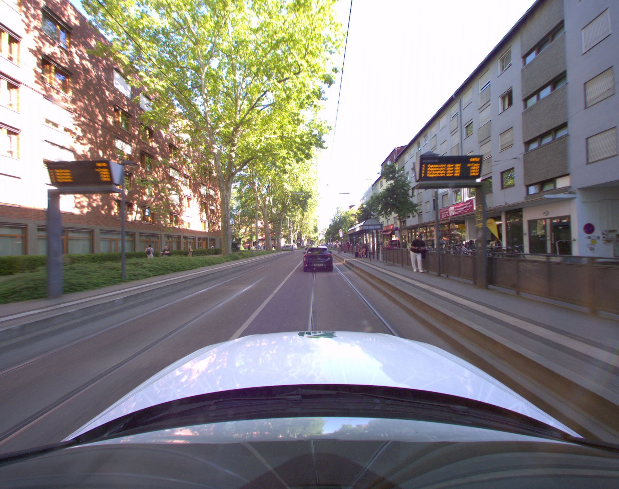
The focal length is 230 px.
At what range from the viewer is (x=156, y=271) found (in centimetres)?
1071

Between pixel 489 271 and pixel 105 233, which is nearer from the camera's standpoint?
pixel 489 271

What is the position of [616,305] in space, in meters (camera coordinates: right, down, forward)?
(4.66, 0.95, 3.57)

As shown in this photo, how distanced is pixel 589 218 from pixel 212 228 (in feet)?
149

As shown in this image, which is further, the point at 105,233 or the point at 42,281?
the point at 105,233

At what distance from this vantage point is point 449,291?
5.65m

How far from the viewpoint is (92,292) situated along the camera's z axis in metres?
6.74

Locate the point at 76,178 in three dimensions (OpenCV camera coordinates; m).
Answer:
(-6.17, -1.65, 6.02)

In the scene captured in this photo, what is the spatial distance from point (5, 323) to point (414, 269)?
11.3 metres

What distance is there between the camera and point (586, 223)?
12.2 meters

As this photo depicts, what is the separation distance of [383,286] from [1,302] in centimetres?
1031

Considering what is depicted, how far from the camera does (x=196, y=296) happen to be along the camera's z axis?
7396mm

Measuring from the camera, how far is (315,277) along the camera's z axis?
11.2 meters

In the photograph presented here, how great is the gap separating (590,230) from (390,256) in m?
10.1

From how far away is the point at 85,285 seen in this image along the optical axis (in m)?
7.27

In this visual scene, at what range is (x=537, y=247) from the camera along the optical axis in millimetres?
17081

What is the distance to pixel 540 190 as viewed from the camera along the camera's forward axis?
1407 centimetres

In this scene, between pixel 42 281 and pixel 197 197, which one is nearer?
pixel 42 281

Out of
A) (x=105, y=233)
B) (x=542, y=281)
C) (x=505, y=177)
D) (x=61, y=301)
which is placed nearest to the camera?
(x=542, y=281)

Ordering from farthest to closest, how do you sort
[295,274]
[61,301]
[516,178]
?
[516,178] > [295,274] > [61,301]

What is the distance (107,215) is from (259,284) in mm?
21093

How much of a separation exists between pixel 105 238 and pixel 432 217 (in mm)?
33791

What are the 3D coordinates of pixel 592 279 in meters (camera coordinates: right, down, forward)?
(4.64, 0.60, 3.86)
